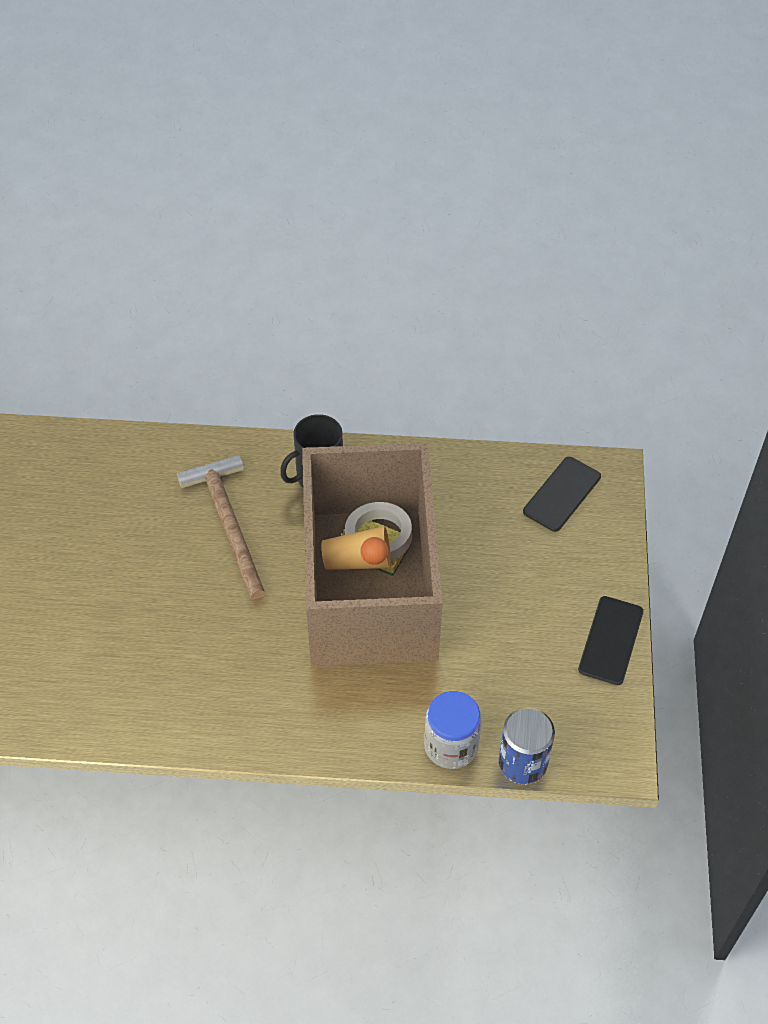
Which is farther out, the cup near [350, 549] or the surface at [426, 196]?
Options: the surface at [426, 196] | the cup near [350, 549]
Answer: the surface at [426, 196]
How far would I have to move to get from the phone near [562, 494] to the ball near [374, 550] in a straight line?
Options: 0.76 m | 1.40 m | 0.41 m | 2.61 m
Answer: 0.41 m
So how far is the surface at [323, 461] from the cup near [350, 549]?
Options: 0.43 m | 0.09 m | 0.26 m | 0.15 m
Answer: 0.15 m
Is the surface at [638, 229] more distant from the camera than 7 m?
Options: No | Yes
Answer: No
So how far is the hammer near [227, 515] from the surface at [426, 196]?
Options: 1.06 m | 1.70 m
Answer: 1.70 m
Is the phone near [562, 494] nearer than 1 m to the camera or not?
Options: No | Yes
Answer: No
Camera-to-ball near [374, 550] range?
Options: 0.99 m | 4.74 m | 2.17 m | 0.45 m
Answer: 2.17 m
What's the camera's distance to the hammer near [227, 515]?
Options: 2.36 m | 3.93 m
Answer: 2.36 m
